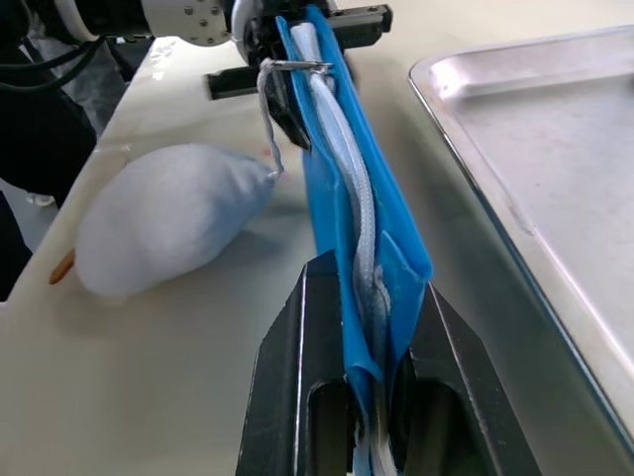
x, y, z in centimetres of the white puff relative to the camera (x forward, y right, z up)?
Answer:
(15.4, -5.7, 1.1)
